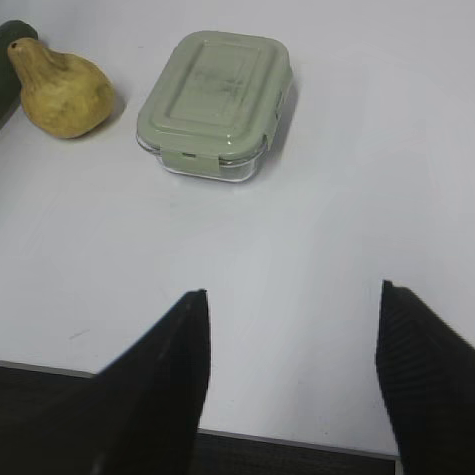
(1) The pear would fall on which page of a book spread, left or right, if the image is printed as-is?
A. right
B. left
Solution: B
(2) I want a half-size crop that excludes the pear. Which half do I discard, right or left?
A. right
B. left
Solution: B
